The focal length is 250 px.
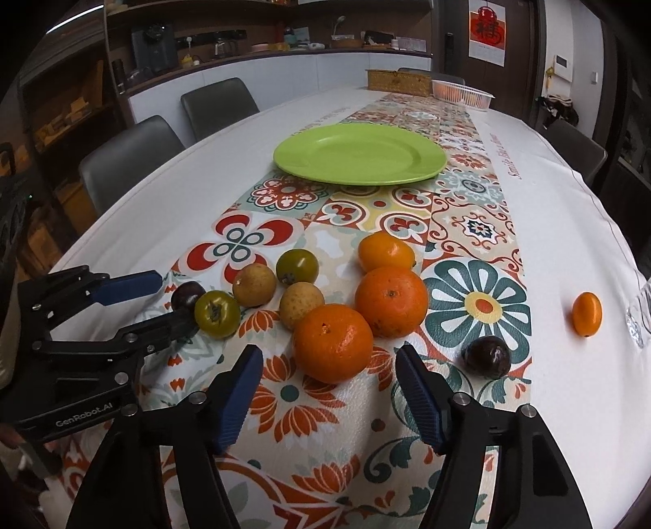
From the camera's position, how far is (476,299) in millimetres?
151

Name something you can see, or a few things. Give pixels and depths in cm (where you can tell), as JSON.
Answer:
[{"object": "green plate", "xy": [360, 154], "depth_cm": 29.7}, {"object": "small orange fruit", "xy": [587, 313]}]

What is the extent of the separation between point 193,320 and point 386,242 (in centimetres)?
13.0

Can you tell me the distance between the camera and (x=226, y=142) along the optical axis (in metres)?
0.413

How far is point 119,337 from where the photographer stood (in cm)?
9.2

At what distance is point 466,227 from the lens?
0.652ft

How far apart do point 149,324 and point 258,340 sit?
66 mm

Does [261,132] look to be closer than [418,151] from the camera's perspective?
No

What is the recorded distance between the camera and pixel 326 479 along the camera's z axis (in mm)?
92

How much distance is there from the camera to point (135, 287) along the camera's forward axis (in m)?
0.141

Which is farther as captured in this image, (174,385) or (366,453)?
(174,385)

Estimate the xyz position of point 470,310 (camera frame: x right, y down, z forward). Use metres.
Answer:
(0.093, 0.020, 0.146)

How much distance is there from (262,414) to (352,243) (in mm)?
136

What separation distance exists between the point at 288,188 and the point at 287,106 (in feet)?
1.823

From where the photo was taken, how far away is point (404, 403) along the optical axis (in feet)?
0.376

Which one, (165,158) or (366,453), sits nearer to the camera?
(366,453)

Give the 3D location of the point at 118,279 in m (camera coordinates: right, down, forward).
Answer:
(-0.147, 0.000, 0.129)

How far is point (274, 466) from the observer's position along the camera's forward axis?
97mm
